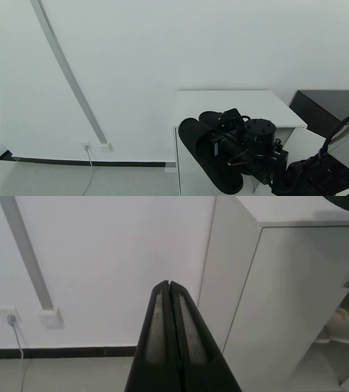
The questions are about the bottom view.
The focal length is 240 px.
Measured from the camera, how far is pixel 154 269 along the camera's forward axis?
2.734ft

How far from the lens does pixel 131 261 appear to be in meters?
0.802

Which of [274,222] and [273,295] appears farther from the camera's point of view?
[273,295]

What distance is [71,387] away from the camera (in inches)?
39.15

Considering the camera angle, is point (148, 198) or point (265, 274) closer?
point (265, 274)

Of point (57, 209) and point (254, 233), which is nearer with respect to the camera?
point (254, 233)

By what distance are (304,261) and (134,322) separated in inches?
26.42

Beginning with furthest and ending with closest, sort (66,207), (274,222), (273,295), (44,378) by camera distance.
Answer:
1. (44,378)
2. (66,207)
3. (273,295)
4. (274,222)

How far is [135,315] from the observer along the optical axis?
971mm

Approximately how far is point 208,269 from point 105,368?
2.159 ft

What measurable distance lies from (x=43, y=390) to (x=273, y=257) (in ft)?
3.372

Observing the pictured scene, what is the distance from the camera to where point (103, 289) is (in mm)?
867

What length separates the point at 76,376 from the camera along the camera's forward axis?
1031 millimetres

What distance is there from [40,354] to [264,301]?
1000 millimetres

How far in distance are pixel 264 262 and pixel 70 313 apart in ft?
2.452

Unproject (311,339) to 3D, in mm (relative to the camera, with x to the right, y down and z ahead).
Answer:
(378, 128, 710)

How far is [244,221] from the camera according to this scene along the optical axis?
0.510 meters

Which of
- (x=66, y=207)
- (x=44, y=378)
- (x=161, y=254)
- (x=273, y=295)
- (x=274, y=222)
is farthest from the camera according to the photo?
(x=44, y=378)

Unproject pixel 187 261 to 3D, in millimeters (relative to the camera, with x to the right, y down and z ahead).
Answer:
(41, -111, 827)

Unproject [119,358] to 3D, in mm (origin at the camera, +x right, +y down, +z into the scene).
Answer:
(-263, 306, 1113)

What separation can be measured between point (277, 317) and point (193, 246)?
335 mm

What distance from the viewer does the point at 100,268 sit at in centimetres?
80.7

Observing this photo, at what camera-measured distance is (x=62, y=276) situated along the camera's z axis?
81.1 cm
